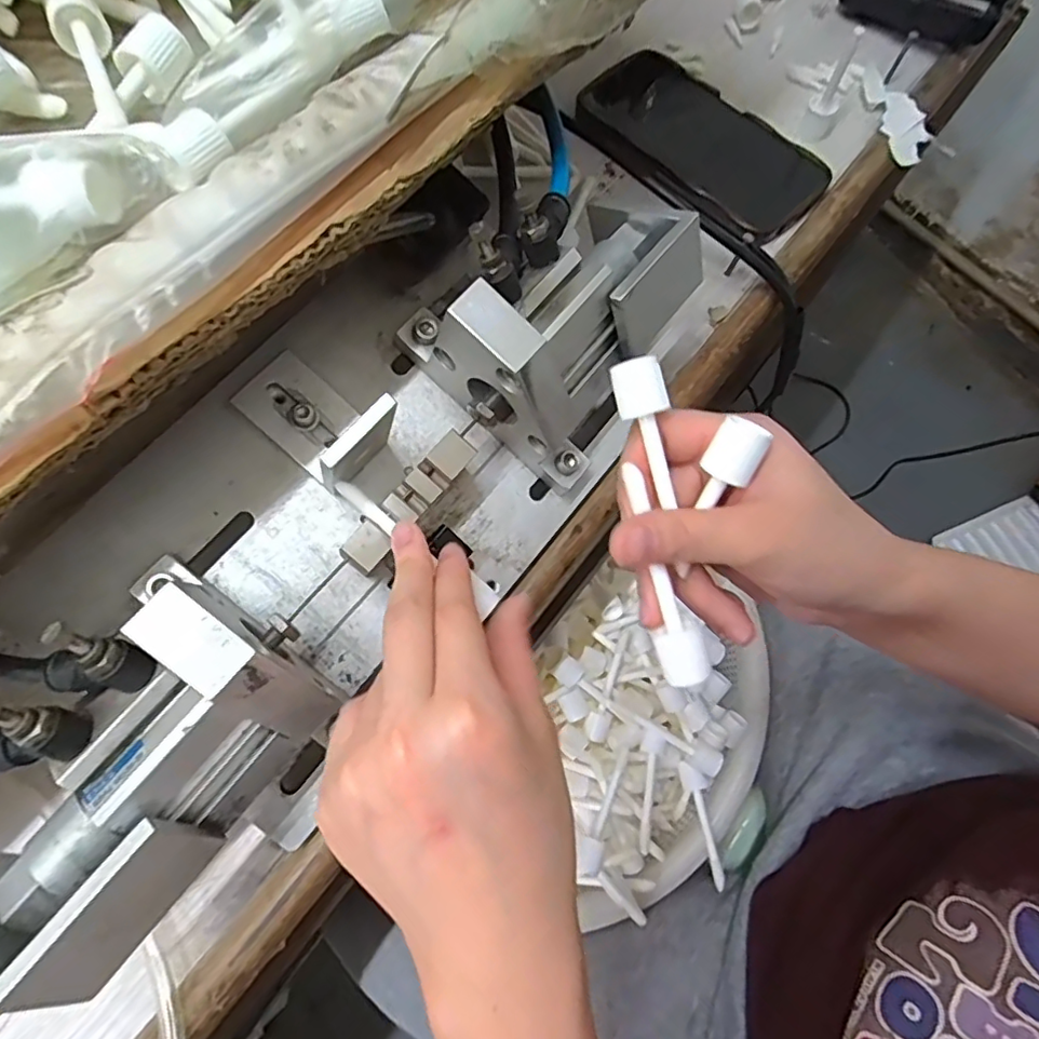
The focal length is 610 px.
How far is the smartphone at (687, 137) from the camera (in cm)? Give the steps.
Edges: (594, 78), (802, 218)
Physical size parallel to the image plane ≈ 16.6 cm
Size in the image = √((802 − 594)² + (218 − 78)²) = 251 px
Depth = focal length × physical size ÷ size in the image = 610 × 16.6 ÷ 251 = 40.3 cm
